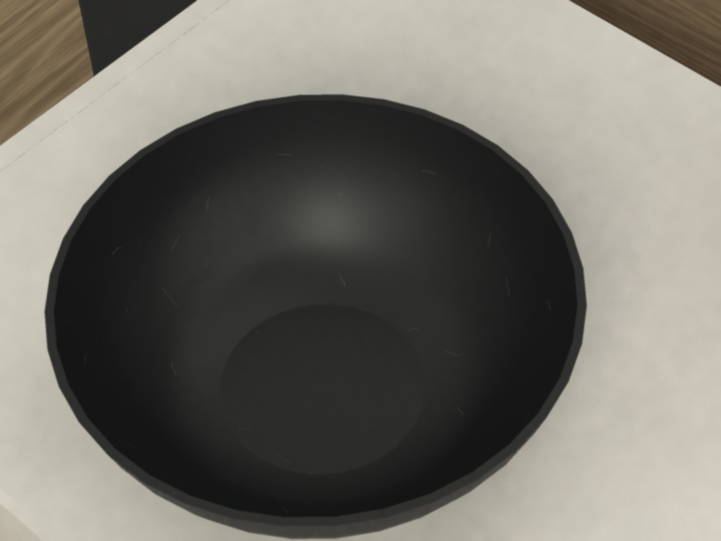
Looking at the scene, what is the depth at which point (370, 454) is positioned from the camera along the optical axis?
0.593m

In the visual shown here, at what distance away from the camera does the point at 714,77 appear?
851mm

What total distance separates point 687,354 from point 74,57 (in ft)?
3.370

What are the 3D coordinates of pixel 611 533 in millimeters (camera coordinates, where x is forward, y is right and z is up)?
(577, 83, -87)

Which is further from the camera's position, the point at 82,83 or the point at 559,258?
the point at 82,83

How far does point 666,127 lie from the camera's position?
0.688 meters

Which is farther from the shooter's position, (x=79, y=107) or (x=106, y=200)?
(x=79, y=107)

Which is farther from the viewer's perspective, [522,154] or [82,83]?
[82,83]

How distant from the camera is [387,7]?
0.733 meters

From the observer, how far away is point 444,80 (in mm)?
707

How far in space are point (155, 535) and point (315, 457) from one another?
59 mm

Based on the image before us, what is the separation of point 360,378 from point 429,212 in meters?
0.065

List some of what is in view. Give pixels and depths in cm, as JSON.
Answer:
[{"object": "bowl", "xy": [315, 314], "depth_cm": 63.0}]

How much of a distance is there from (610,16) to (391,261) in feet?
0.970

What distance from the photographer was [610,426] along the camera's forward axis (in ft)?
1.977

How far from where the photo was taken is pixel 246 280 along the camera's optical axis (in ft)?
2.080

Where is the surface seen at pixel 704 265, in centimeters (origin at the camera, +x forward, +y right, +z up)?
(64.5, 12.7, 0.2)

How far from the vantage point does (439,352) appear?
61.7 centimetres
